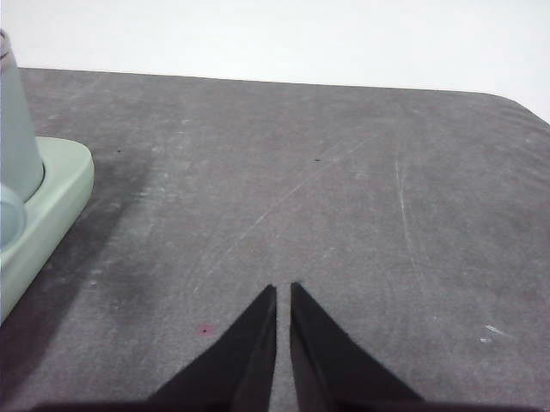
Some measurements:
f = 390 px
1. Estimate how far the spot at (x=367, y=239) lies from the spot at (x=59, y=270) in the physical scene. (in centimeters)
24.2 centimeters
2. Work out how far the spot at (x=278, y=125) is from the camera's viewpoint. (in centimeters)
53.1 centimeters
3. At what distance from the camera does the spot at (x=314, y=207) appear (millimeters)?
372 millimeters
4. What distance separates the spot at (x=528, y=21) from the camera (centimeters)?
61.9 centimeters
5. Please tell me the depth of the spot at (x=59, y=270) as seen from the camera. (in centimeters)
28.2 centimeters
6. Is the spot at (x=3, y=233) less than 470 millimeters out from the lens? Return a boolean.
true
